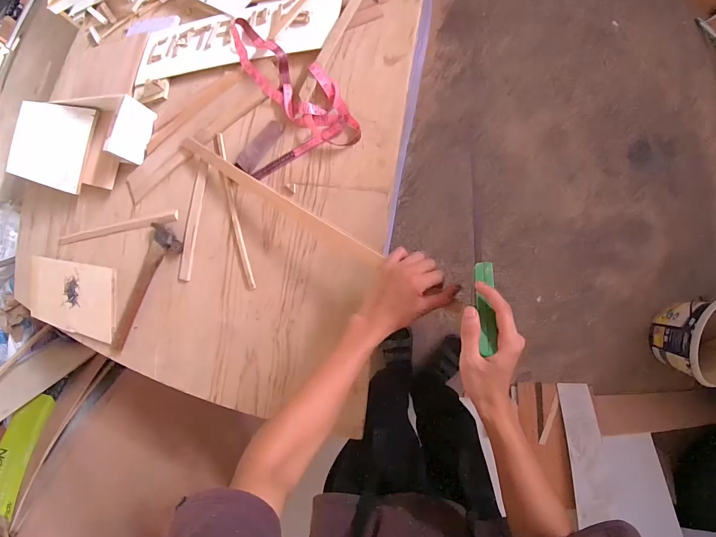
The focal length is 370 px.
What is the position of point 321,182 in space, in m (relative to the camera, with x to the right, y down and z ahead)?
(-0.066, -0.147, 0.633)

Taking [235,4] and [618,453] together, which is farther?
[618,453]

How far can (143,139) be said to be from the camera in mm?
687

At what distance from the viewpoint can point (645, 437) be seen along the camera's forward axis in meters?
0.96

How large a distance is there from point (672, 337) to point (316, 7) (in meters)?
1.48

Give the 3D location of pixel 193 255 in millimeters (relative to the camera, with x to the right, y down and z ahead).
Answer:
(-323, -19, 677)

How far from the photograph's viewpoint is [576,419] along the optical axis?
1.05 meters

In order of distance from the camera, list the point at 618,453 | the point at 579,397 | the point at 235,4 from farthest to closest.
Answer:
the point at 579,397
the point at 618,453
the point at 235,4

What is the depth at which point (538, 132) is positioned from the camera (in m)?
1.32

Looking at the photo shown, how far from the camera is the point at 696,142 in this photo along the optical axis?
3.663 feet

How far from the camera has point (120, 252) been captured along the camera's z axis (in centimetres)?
70.3

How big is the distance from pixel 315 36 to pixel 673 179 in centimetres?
160.1

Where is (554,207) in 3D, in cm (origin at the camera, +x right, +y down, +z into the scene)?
(79.4, -24.2, 134.8)

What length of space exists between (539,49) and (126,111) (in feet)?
5.09

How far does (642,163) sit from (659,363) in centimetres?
88.6

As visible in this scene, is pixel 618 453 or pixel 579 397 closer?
pixel 618 453

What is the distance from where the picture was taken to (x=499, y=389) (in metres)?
0.38

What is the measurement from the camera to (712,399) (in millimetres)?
892

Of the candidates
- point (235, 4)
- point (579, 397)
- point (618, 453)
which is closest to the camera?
point (235, 4)

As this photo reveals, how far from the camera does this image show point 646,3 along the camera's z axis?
3.629ft

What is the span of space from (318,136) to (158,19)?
62.5cm

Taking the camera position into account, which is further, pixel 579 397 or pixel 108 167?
pixel 579 397

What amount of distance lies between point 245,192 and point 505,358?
0.52 metres
